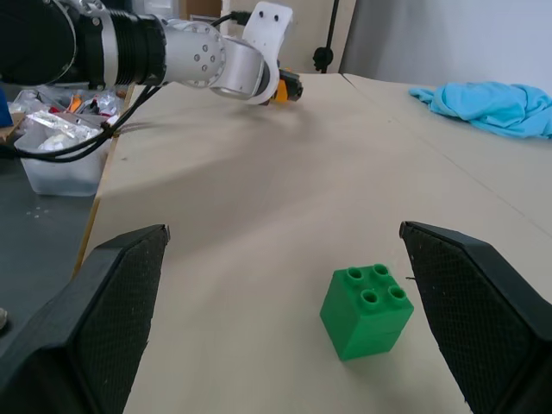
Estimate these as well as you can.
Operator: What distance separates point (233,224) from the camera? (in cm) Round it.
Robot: The camera is 26 cm from point (233,224).
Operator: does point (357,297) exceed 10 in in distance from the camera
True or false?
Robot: false
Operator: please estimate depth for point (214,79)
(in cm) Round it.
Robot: Approximately 36 cm.
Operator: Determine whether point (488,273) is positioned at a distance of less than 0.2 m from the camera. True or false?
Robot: true
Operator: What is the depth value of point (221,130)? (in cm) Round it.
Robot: Its depth is about 40 cm.
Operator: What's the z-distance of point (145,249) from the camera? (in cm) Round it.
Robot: 8 cm from the camera.
